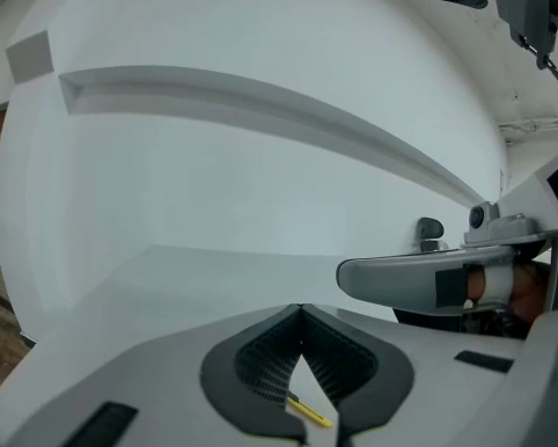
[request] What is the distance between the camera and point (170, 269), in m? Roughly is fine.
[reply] About 0.54 meters
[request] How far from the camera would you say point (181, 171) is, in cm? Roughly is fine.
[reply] About 69 centimeters
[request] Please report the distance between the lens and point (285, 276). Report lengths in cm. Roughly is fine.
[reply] About 62 centimeters
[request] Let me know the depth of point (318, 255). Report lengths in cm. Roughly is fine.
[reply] About 91 centimeters
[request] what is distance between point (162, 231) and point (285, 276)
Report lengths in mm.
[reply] About 569 millimeters
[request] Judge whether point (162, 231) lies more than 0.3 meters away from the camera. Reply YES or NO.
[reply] YES
